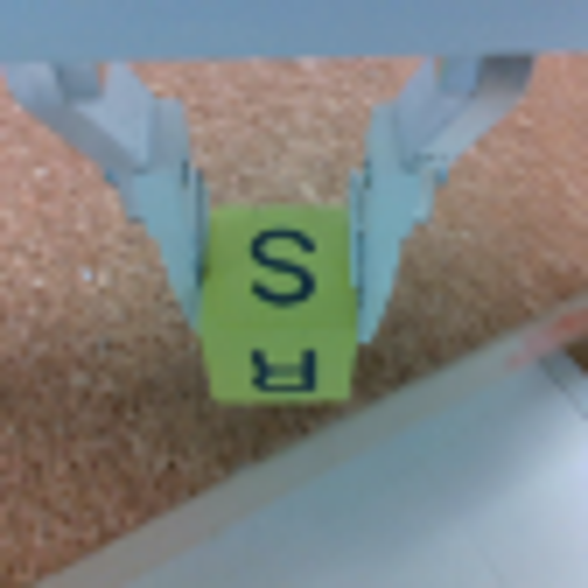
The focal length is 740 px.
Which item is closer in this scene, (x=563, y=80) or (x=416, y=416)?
(x=416, y=416)

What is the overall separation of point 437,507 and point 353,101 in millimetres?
162

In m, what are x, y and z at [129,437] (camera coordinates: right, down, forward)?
(-0.046, 0.038, 0.196)

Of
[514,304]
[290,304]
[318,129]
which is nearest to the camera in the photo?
[290,304]

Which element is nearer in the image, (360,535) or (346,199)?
(346,199)

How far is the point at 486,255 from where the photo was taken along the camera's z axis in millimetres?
227

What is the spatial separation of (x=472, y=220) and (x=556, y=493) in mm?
133

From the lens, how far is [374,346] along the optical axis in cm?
21.1

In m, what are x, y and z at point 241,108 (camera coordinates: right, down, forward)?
(-0.021, -0.065, 0.258)

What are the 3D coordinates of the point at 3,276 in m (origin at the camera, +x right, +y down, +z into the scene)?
(-0.089, -0.006, 0.223)

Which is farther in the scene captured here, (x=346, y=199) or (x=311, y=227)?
(x=346, y=199)

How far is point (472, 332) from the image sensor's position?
21.3 cm

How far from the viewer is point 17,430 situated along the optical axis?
197 millimetres

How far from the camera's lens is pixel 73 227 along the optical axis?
0.232m

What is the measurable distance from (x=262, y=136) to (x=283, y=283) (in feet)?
0.271

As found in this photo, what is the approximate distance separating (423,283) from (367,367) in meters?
0.033

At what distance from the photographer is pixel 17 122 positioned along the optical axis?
0.836 ft

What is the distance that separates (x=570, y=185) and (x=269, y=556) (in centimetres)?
17.4

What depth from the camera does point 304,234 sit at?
7.60 inches

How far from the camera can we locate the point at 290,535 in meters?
0.288

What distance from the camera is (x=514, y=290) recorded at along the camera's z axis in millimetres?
221

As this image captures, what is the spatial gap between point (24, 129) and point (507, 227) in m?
0.164

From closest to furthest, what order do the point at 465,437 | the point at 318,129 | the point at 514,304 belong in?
the point at 514,304 → the point at 318,129 → the point at 465,437
